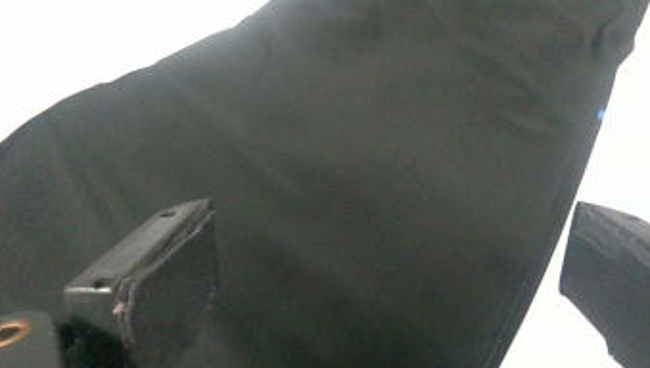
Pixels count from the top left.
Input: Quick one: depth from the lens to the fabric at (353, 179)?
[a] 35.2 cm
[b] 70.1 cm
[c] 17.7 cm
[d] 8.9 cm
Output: c
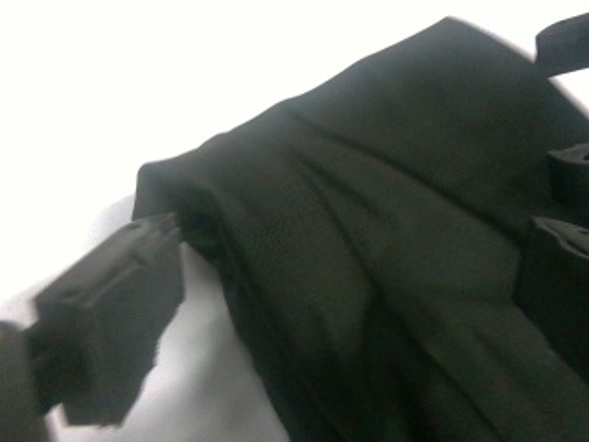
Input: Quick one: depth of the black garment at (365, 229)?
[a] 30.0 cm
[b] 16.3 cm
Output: b
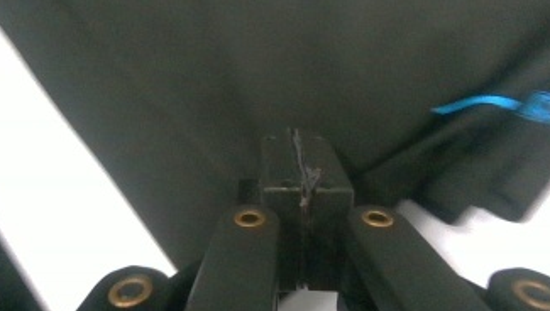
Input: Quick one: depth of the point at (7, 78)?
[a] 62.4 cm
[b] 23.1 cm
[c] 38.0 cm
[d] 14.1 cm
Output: d
